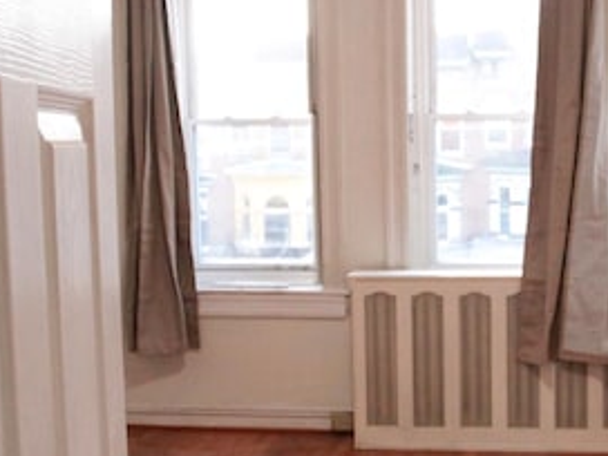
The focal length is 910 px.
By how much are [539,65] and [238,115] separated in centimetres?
143

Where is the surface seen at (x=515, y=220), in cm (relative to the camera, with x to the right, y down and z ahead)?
(96, -4, 407)

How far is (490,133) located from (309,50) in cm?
90

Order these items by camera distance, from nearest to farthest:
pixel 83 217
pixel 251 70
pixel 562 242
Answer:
pixel 83 217 → pixel 562 242 → pixel 251 70

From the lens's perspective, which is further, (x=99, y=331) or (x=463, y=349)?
(x=463, y=349)

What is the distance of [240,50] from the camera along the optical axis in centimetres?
435

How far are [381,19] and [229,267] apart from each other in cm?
136

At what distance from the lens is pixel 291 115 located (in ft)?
14.1

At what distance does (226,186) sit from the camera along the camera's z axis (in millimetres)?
4414

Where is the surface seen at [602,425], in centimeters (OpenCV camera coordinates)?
(127, 85, 373)

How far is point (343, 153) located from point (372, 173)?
161 mm

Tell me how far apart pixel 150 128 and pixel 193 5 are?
646 mm

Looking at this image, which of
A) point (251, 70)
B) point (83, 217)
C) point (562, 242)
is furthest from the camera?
point (251, 70)

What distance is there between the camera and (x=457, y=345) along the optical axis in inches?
152

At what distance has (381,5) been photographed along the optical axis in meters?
4.07

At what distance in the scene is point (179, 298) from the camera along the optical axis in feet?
13.9

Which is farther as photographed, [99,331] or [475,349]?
[475,349]

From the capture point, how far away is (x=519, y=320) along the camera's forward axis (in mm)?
3780

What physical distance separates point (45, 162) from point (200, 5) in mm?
3665

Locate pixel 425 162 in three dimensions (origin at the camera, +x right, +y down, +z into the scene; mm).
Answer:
(558, -302, 4141)

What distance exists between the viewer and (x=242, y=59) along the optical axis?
14.3 ft

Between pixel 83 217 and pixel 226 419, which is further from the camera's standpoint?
pixel 226 419

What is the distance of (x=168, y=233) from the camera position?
4208 millimetres
